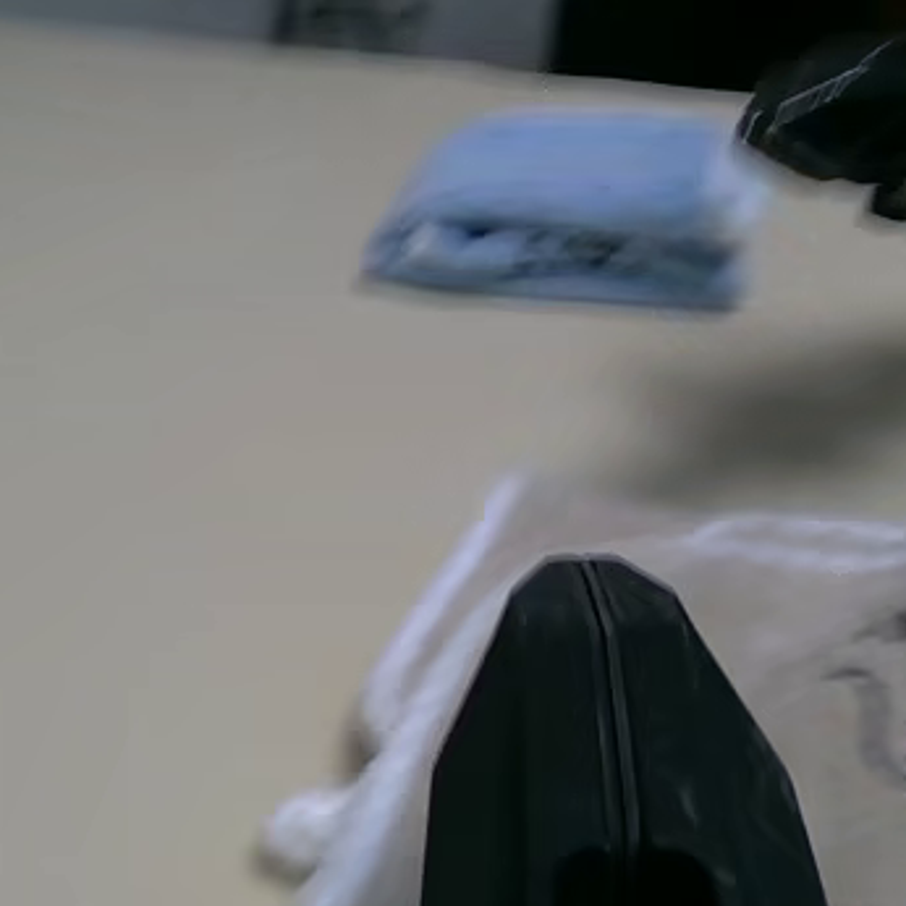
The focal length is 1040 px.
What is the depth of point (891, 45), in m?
0.231
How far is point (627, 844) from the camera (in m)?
0.077
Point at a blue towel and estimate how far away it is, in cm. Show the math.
Location: (540, 202)
Edges: (403, 190), (753, 217)
Apparent size = sqrt((753 - 403)^2 + (217 - 190)^2) = 351 px
Real size: about 14.7 cm
Depth = focal length * real size / apparent size = 1040 * 14.7 / 351 = 43.6 cm
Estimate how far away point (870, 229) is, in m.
0.509
